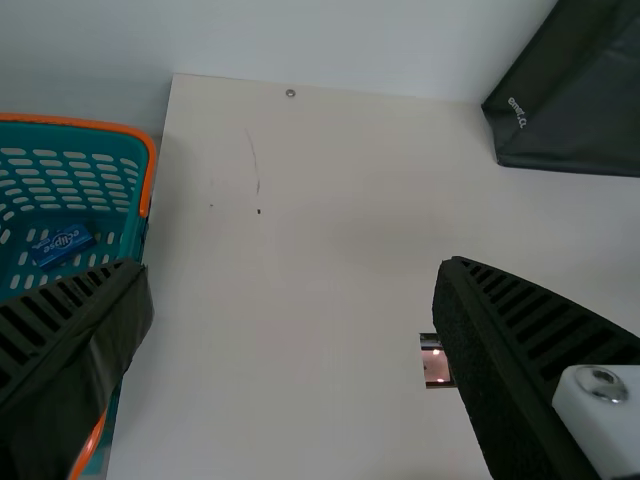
Question: Has the spot at pixel 336,376 got more than 7 in of space between it and the camera?
Answer: Yes

Question: Who's closer to the camera, the blue packet at 64,246 or the basket at 127,225?
Answer: The basket

Question: Does the camera see the spot at pixel 85,82 from a shorter distance than the spot at pixel 237,384?
Answer: No

Question: Give the depth of the spot at pixel 530,323 relative to the camera.
Answer: Around 3.2 in

Question: Give me the range from the camera to the spot at pixel 637,223.
Answer: Around 22.9 in

